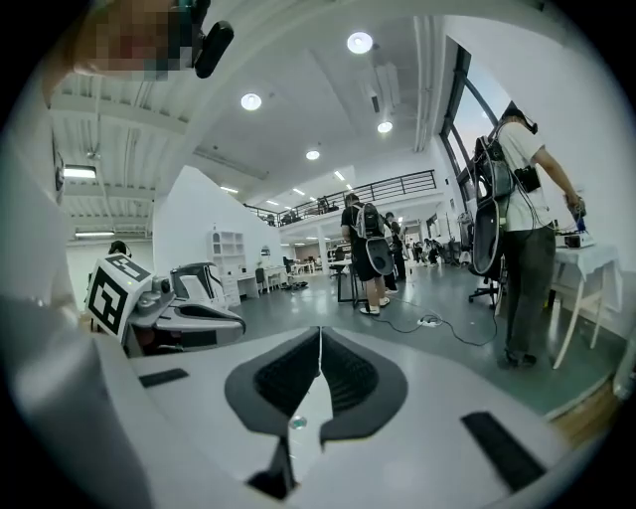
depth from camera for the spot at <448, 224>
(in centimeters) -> It's 413.7 centimeters away.
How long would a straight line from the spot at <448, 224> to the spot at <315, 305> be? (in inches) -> The distance is about 198.9 inches.
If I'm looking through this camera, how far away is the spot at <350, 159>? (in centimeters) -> About 614.8 centimeters.
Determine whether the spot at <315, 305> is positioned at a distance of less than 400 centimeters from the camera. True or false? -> True.
